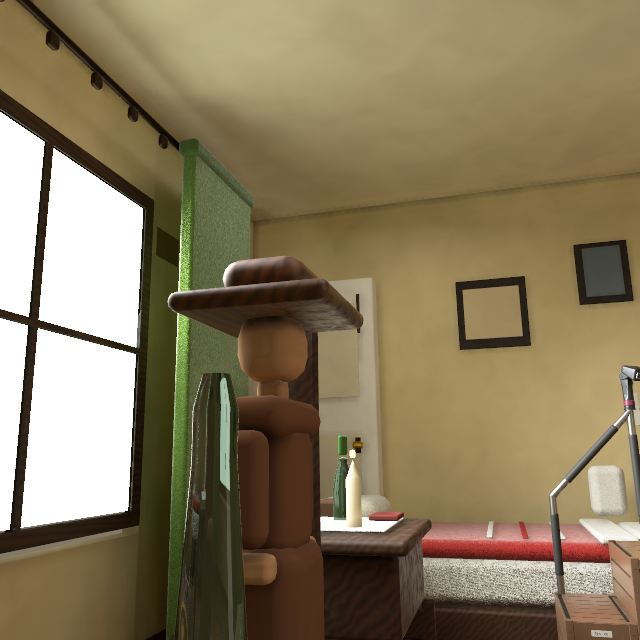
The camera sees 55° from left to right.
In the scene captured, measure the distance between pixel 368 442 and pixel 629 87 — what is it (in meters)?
2.737

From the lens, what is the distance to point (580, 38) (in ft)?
9.710

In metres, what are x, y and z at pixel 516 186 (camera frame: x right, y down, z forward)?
(1.486, -1.010, 4.603)

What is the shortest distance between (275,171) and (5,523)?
2.828m

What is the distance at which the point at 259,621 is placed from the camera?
1.279 metres

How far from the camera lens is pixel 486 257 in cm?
458.0

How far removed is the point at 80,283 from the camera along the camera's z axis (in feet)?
9.425

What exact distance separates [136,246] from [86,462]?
1.196 meters

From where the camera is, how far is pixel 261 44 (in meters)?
2.967

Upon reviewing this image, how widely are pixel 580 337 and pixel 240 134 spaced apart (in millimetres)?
2700

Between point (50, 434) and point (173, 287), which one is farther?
point (173, 287)

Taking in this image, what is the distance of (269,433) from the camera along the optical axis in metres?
1.356

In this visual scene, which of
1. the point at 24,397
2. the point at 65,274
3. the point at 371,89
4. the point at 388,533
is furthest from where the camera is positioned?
the point at 371,89

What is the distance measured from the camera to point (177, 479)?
2.972 m

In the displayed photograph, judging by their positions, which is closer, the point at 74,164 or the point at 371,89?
the point at 74,164

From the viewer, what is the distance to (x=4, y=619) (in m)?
2.347

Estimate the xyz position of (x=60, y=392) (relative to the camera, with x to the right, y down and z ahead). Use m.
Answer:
(-1.145, 0.320, 2.685)

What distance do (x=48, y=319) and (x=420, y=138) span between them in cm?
248.3

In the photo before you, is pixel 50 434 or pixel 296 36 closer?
pixel 50 434

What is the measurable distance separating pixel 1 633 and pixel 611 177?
454.8cm

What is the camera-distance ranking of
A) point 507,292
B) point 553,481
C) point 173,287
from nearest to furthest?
1. point 173,287
2. point 553,481
3. point 507,292

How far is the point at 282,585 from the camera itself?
128.9cm

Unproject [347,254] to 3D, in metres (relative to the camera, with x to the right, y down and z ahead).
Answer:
(0.221, -0.527, 4.899)
